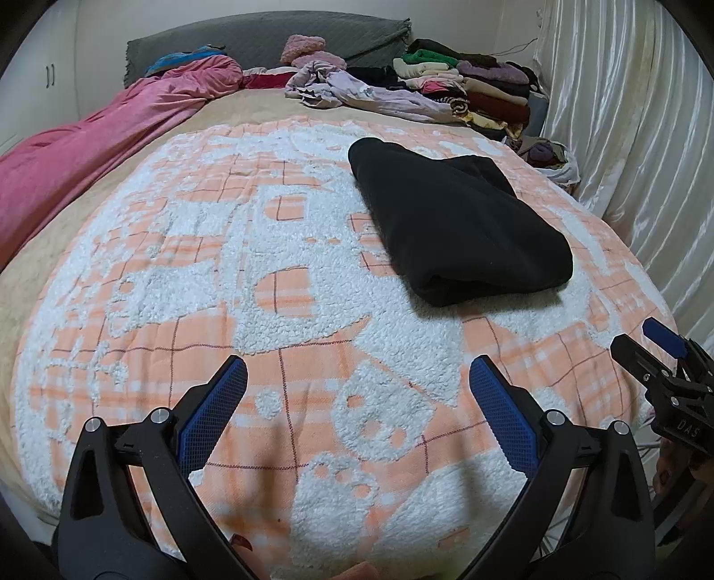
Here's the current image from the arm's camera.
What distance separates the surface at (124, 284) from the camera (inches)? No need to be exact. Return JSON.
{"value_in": 7}
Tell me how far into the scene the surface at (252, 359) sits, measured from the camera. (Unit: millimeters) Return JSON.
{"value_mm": 161}
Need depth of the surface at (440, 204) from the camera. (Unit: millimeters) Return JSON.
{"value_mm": 218}
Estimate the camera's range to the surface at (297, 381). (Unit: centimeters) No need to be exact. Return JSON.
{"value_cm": 16}
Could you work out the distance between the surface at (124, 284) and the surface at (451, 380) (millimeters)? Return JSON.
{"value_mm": 281}
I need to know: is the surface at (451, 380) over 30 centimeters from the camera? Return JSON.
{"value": false}
